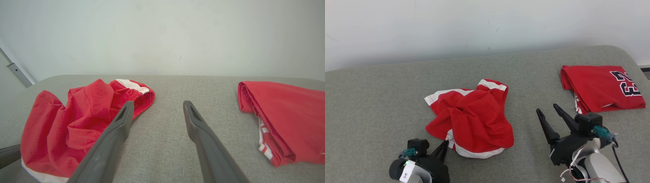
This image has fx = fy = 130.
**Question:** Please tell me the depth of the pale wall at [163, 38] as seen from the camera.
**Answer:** 46.0 cm

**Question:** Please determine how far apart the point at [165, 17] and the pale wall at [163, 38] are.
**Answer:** 6.7 cm

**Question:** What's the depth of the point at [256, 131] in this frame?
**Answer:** 19.4 cm

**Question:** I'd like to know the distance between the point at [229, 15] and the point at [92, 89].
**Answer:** 42.6 cm

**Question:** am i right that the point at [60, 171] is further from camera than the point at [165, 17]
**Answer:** No

